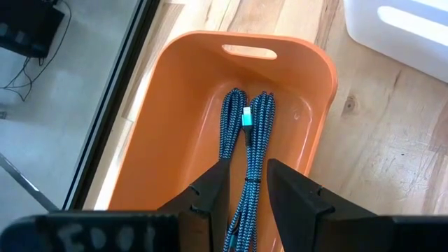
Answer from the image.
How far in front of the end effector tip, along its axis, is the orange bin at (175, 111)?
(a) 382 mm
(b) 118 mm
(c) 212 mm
b
